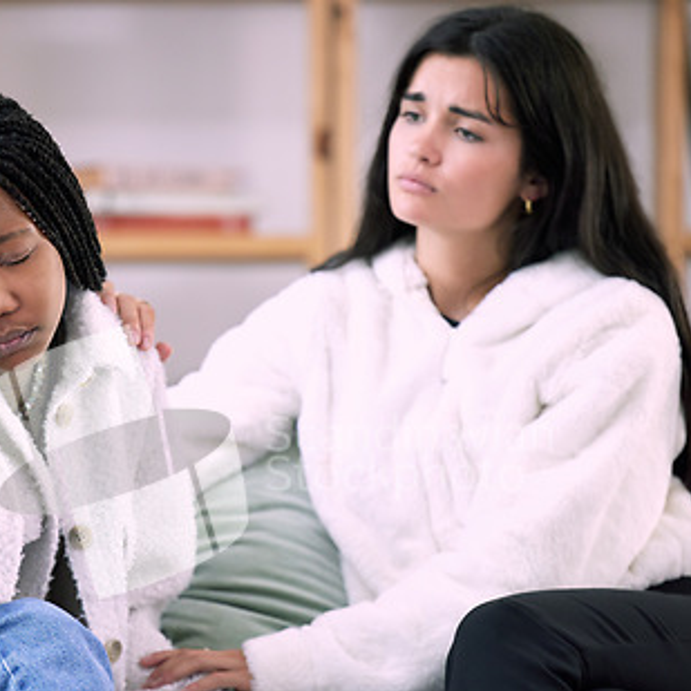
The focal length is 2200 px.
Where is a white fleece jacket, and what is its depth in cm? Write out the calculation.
Location: (457, 457)
Edge pixels: (247, 645), (676, 363)
Size in pixels = sqrt((676 - 247)**2 + (645 - 363)**2) = 513 px
True size ~ 51.9 cm
Distance from the camera = focal length * true size / size in pixels = 2200 * 51.9 / 513 = 222.6 cm
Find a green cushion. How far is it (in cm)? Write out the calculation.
Location: (260, 562)
Edge pixels: (211, 647), (300, 464)
Size in pixels = sqrt((300 - 211)**2 + (647 - 464)**2) = 203 px
True size ~ 21.0 cm
Distance from the camera = focal length * true size / size in pixels = 2200 * 21.0 / 203 = 227.6 cm
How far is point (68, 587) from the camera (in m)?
2.04
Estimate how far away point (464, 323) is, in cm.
229.2
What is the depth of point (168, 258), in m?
3.19
